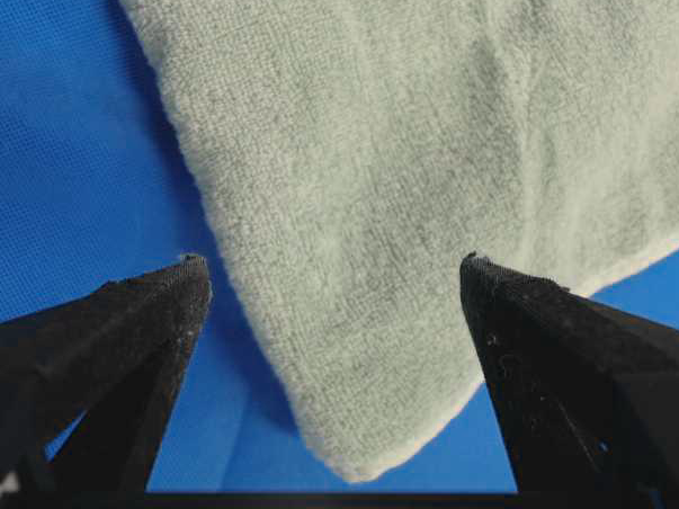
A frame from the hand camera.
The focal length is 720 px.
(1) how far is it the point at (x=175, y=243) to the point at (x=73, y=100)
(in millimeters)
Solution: roughly 60 mm
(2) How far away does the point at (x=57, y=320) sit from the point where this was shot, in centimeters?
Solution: roughly 11.5 cm
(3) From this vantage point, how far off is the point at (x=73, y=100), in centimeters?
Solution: roughly 24.3 cm
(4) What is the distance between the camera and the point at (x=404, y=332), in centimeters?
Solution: roughly 26.3 cm
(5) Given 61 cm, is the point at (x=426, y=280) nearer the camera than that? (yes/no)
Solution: yes
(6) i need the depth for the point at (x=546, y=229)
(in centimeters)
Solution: roughly 28.3 cm
